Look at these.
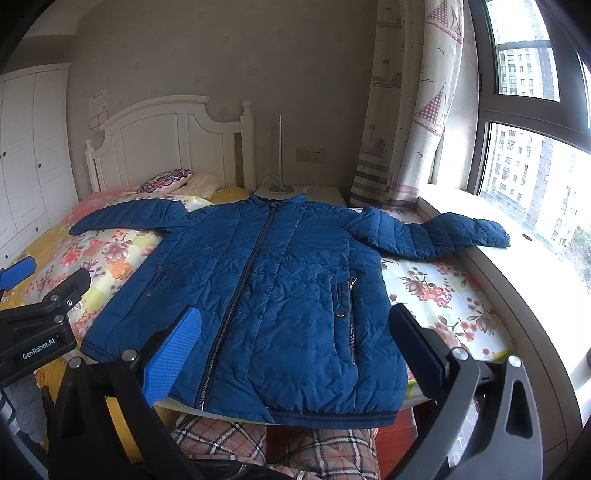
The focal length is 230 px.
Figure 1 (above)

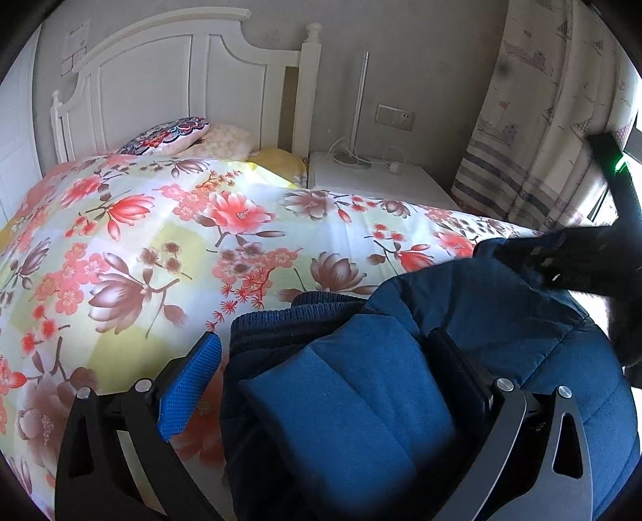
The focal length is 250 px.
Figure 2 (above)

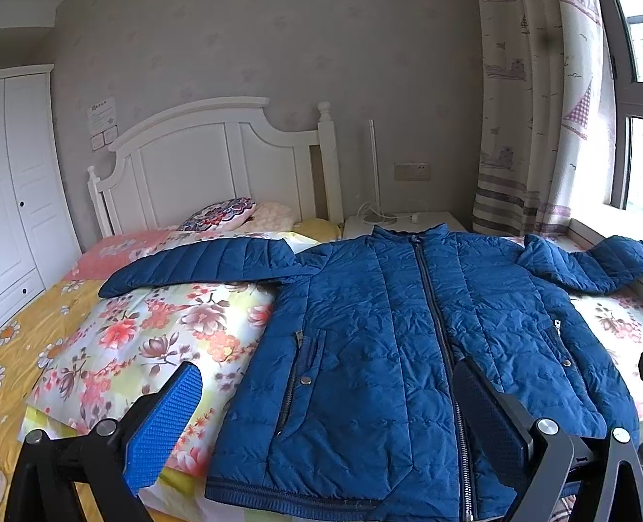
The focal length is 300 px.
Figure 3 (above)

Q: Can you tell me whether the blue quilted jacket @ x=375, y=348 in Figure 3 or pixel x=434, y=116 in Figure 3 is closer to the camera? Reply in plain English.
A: Of the blue quilted jacket @ x=375, y=348 in Figure 3 and pixel x=434, y=116 in Figure 3, the lower depth value goes to the blue quilted jacket @ x=375, y=348 in Figure 3.
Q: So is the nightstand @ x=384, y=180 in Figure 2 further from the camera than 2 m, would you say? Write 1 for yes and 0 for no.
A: 0
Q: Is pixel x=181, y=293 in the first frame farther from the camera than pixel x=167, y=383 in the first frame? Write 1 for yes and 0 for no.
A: 1
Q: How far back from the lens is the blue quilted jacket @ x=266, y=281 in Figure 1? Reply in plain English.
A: The range from the camera to the blue quilted jacket @ x=266, y=281 in Figure 1 is 0.394 m.
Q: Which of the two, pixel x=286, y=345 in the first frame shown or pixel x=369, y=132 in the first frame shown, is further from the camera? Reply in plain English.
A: Of pixel x=286, y=345 in the first frame shown and pixel x=369, y=132 in the first frame shown, the one with the larger depth is pixel x=369, y=132 in the first frame shown.
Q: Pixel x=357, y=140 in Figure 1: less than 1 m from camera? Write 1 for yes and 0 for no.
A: 0
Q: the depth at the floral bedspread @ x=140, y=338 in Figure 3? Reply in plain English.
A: The camera depth at the floral bedspread @ x=140, y=338 in Figure 3 is 0.402 m.
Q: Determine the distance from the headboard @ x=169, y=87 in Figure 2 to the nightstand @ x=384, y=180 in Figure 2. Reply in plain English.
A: Taking depth into account, the headboard @ x=169, y=87 in Figure 2 and the nightstand @ x=384, y=180 in Figure 2 are 0.954 m apart.
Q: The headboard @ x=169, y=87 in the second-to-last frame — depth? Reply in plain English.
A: From the lens, the headboard @ x=169, y=87 in the second-to-last frame is about 0.666 m away.
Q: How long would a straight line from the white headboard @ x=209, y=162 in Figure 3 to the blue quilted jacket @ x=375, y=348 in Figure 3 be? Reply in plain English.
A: Between the white headboard @ x=209, y=162 in Figure 3 and the blue quilted jacket @ x=375, y=348 in Figure 3, the distance is 1.321 m.
